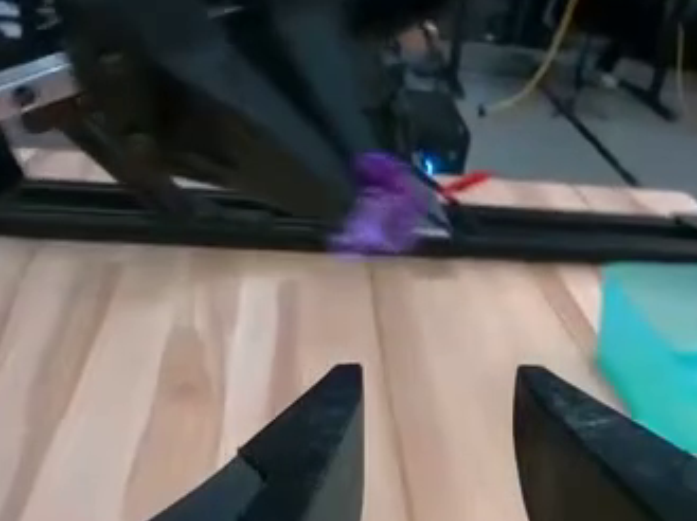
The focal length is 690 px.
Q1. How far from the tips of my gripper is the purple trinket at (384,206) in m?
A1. Looks like 0.055 meters.

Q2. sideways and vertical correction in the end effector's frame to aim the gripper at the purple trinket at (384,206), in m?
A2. Shift 0.012 meters to the left and 0.020 meters up.

